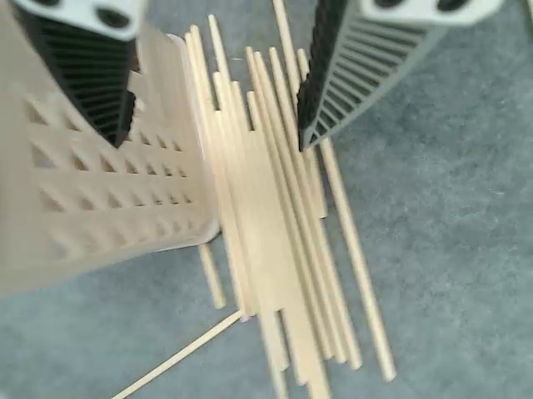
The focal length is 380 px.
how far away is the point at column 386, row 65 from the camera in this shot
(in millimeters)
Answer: 90 mm
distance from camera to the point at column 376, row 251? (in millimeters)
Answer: 210 mm
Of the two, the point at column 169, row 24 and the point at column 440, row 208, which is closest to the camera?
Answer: The point at column 440, row 208
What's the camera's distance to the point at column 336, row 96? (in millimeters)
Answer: 102 mm
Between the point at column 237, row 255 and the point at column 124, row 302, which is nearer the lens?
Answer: The point at column 237, row 255
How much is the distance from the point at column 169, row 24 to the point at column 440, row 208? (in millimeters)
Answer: 212 mm
